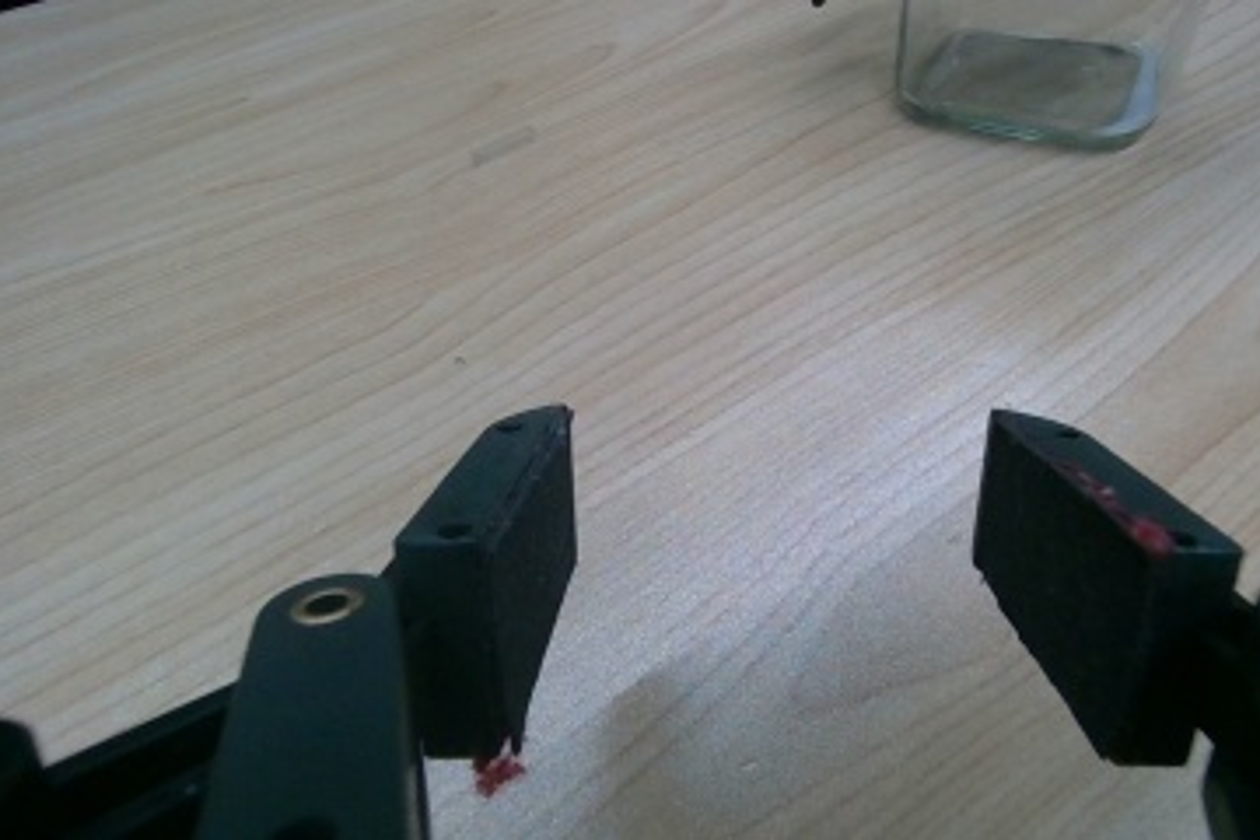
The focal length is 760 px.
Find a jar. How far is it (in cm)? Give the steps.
Location: (1051, 71)
Edge pixels: (897, 75), (1177, 75)
Apparent span = 1177 - 897 = 280 px
Actual span ~ 7.7 cm
Depth = focal length * actual span / apparent span = 760 * 7.7 / 280 = 20.9 cm
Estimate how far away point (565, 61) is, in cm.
26.6
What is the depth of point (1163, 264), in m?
0.173
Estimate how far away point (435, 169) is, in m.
0.226
